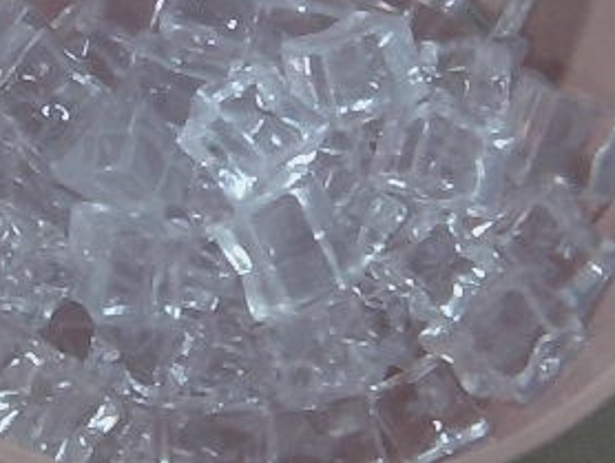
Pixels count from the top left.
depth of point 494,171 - 25 centimetres
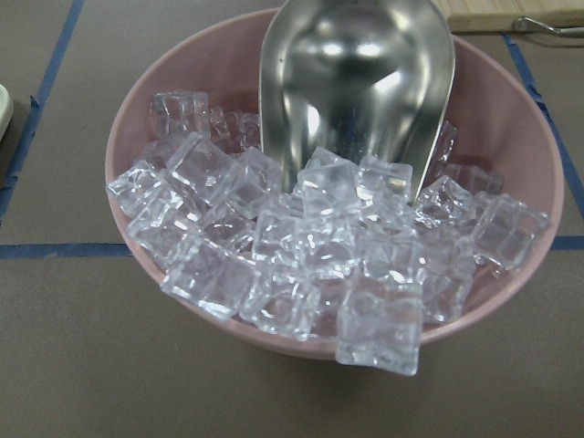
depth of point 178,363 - 24 centimetres
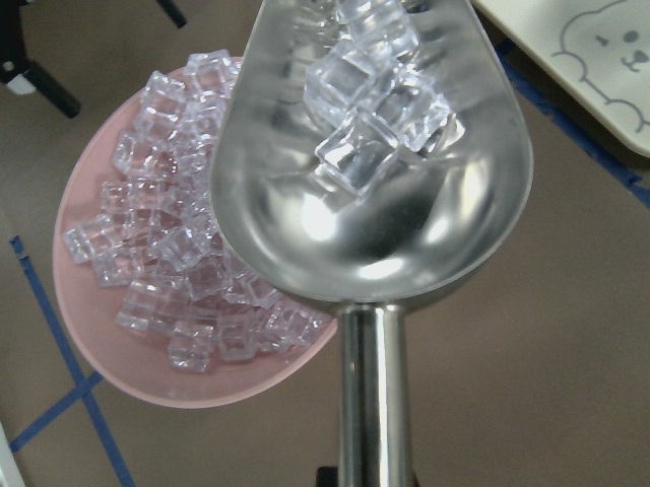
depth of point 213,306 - 30 centimetres
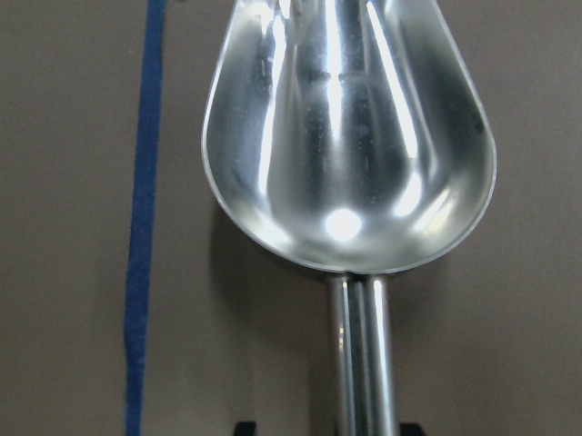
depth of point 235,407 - 16 centimetres
